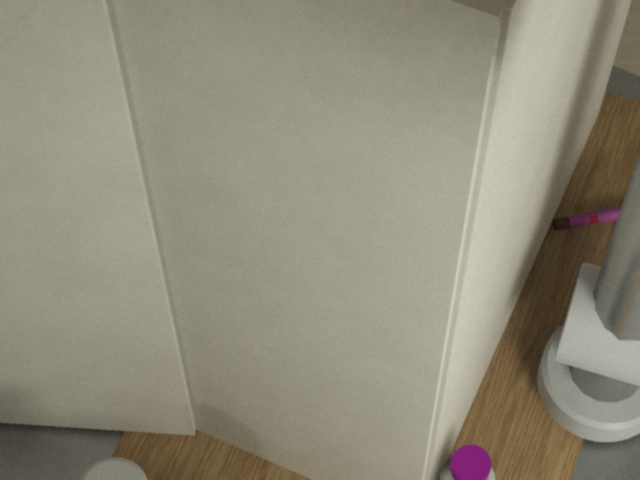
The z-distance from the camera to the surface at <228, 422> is 1144 mm.
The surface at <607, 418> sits 1158 mm from the camera.
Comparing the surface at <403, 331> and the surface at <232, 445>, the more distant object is the surface at <232, 445>.
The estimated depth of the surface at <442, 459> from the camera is 1128 mm.
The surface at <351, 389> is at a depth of 979 mm.
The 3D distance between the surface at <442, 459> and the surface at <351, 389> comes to 182 mm.
